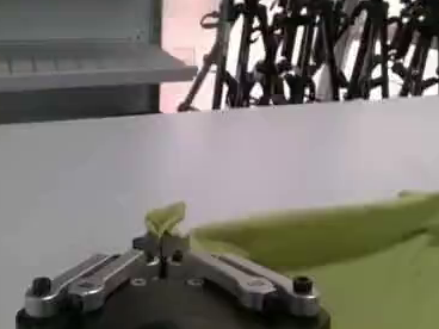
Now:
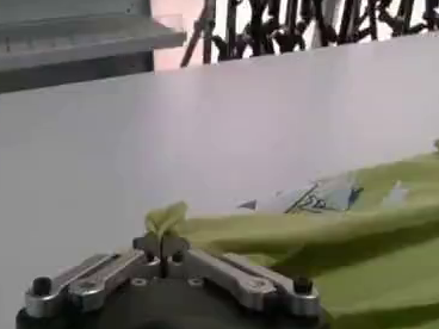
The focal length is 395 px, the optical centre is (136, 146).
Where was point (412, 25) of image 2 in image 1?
[424, 78]
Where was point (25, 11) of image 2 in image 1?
[32, 30]
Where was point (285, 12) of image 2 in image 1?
[298, 54]
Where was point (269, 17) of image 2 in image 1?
[281, 58]
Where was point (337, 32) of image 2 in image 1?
[348, 79]
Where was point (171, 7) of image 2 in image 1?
[182, 40]
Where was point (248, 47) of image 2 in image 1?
[258, 85]
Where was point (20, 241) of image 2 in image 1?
out of view
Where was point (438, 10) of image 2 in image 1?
out of view
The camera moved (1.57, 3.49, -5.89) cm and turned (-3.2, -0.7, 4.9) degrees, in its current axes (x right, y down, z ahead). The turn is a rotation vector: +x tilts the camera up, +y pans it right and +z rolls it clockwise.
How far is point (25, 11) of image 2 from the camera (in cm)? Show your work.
Same point in image 1: (32, 30)
Lens distortion: small
With the camera's turn undone = (32, 30) rotated by (3.2, 0.7, -4.9) degrees = (25, 15)
Shift in y = 15 - 11 = 4 px, too small to triangulate
Depth ≈ 127.6 cm
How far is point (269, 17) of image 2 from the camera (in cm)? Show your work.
Same point in image 1: (281, 58)
Lens distortion: small
With the camera's turn undone = (281, 58) rotated by (3.2, 0.7, -4.9) degrees = (280, 21)
Shift in x = 280 - 269 = 11 px
Pixels from centre = 280 - 136 = 144 px
Depth = (focal length * move right - pixels from centre * move ahead) / shift = (395 * 1.57 - 144 * (-5.89)) / 11 = (620.15 - (-848.16)) / 11 = 1468.31 / 11 = 133.5 cm
